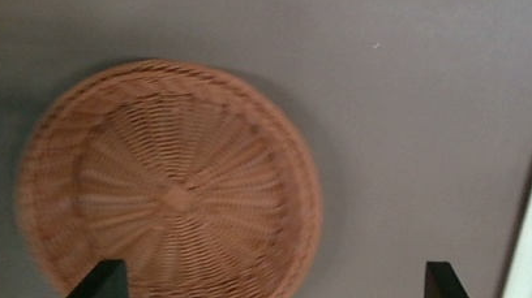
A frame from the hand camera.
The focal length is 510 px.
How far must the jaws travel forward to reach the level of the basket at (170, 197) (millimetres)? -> 350 millimetres
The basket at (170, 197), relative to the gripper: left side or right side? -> left
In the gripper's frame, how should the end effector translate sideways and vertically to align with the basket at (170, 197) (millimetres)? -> left 139 millimetres, down 101 millimetres
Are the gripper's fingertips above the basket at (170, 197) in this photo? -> no
